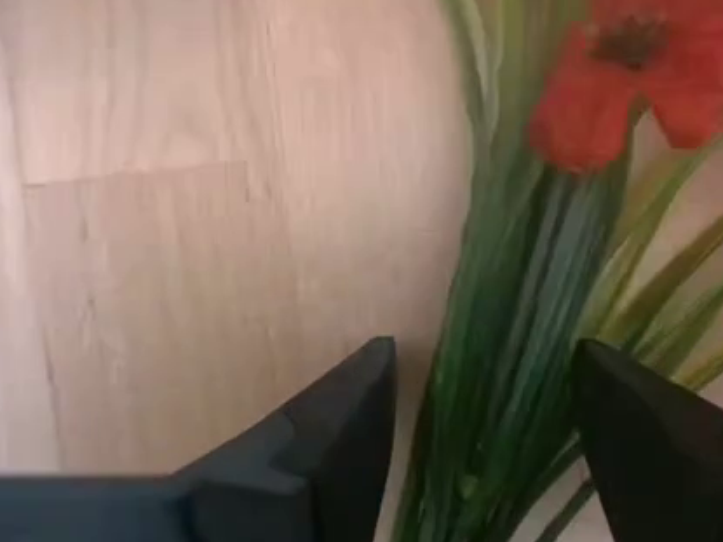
The side offset from the fingertips to the red flowers @ (537, 314) works out to 0.01 m right.
For pointing at the red flowers @ (537, 314), the required shift in the wrist image is up.
